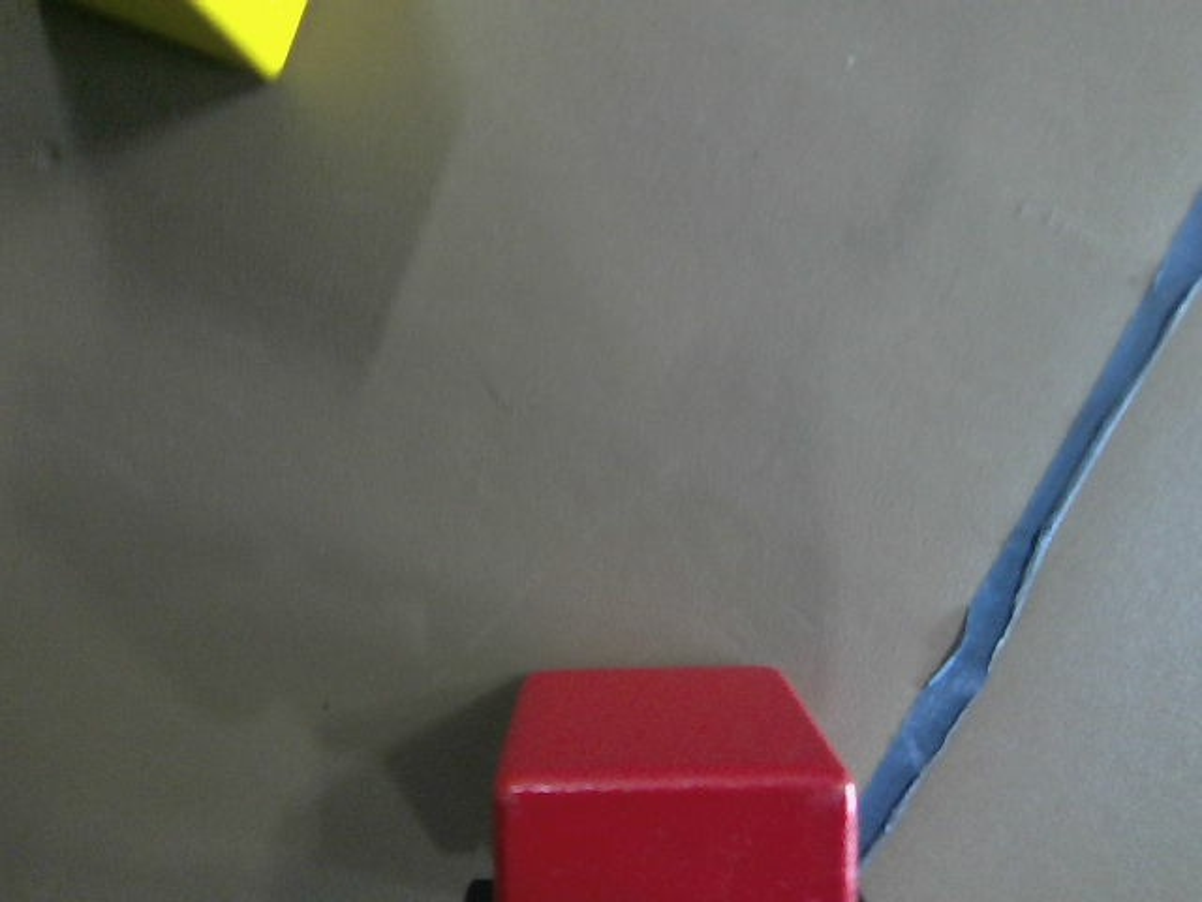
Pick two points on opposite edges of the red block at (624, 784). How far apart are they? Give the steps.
Real size ~ 4.9 cm
Endpoints: (498, 784), (853, 784)
Size in the image = 853 - 498 = 355 px
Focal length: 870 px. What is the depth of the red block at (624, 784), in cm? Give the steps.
Depth = focal length * real size / size in the image = 870 * 4.9 / 355 = 12.0 cm
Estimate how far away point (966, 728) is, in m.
0.168
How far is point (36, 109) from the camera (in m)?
0.159
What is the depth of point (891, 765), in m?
0.168
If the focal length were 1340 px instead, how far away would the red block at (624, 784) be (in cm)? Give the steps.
Depth = focal length * real size / size in the image = 1340 * 4.9 / 355 = 18.5 cm
